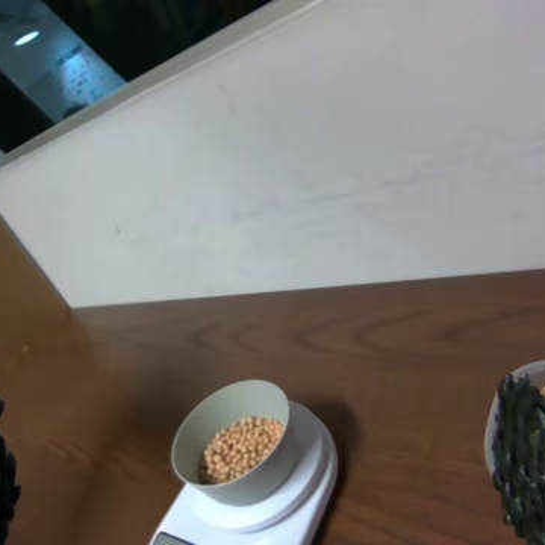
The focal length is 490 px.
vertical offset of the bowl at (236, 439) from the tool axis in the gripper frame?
11.1 inches down

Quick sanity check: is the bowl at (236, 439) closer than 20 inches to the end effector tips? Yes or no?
Yes

